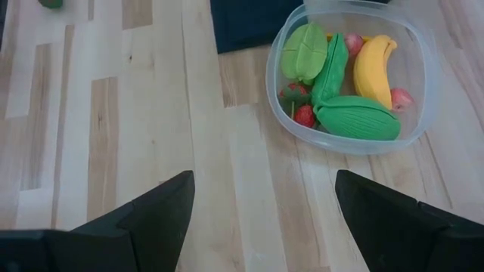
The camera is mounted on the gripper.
the produce located at column 305, row 50 side relative to gripper (left/right): Right
the banana side relative to gripper (left/right): Right
the produce located at column 305, row 50 z-depth: 27.3 centimetres
wrist cam up-down from the tool axis to the produce located at column 305, row 50: 5.1 centimetres up
the banana z-depth: 26.8 centimetres
wrist image vertical delta from the tool axis to the banana: 1.5 centimetres up
